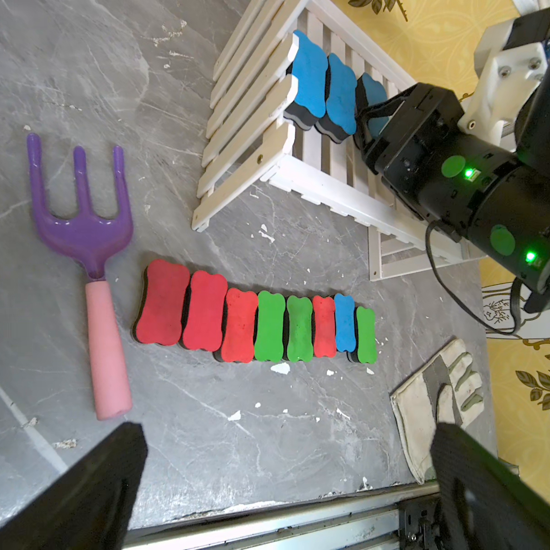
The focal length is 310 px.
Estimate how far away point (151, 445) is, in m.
0.267
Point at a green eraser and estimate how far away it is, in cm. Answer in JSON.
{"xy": [271, 302], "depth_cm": 34.6}
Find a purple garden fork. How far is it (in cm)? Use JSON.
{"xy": [87, 237], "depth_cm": 26.2}
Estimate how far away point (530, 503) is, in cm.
6.2
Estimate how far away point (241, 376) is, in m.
0.328
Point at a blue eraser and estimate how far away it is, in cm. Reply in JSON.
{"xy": [344, 302], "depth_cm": 41.5}
